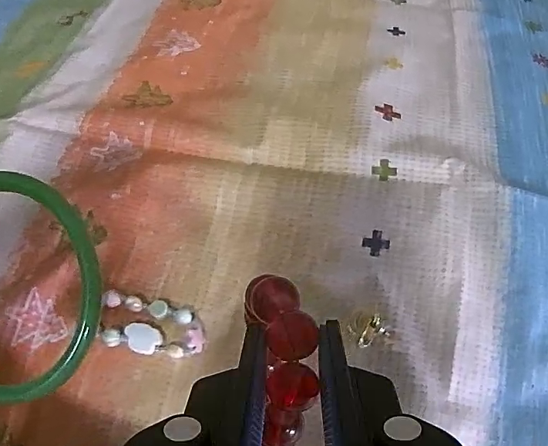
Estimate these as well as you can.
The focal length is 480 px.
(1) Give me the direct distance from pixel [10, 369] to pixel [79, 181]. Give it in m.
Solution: 0.14 metres
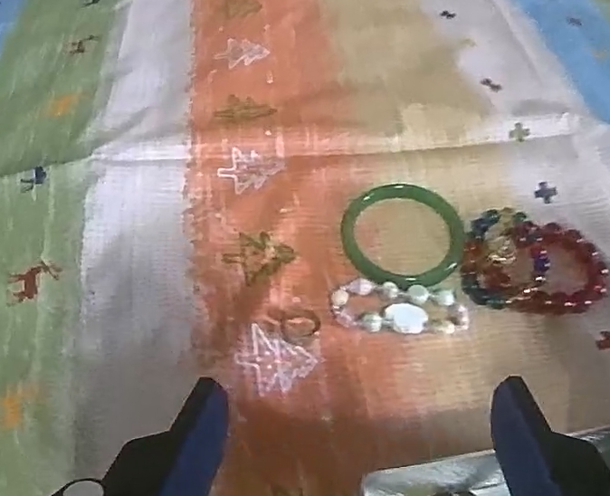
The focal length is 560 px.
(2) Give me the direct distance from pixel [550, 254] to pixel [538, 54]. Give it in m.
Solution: 0.22 metres
